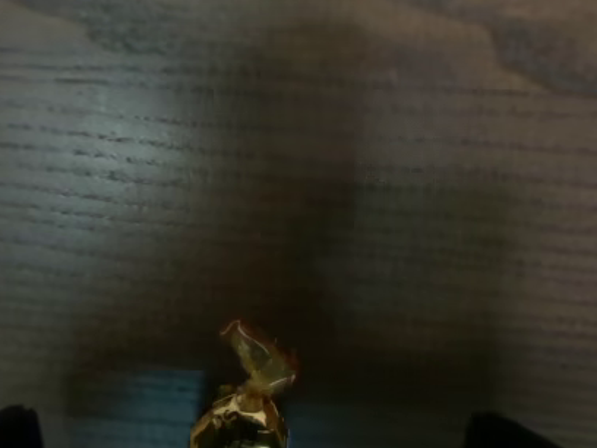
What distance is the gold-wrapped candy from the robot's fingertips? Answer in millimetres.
6 millimeters
